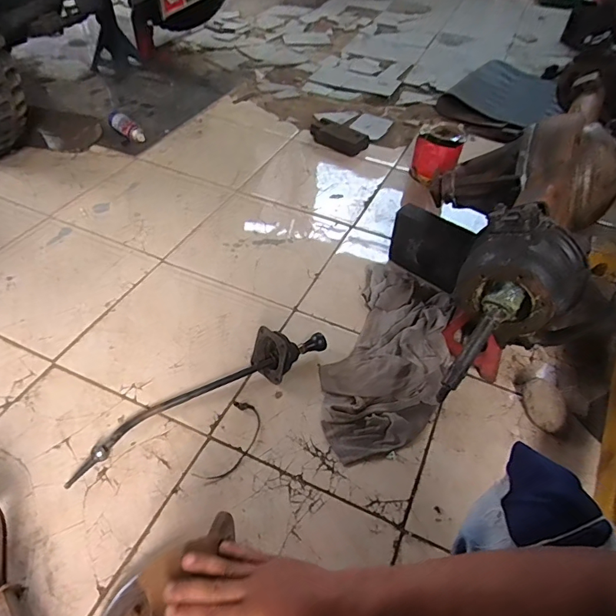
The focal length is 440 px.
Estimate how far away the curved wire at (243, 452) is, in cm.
89.2
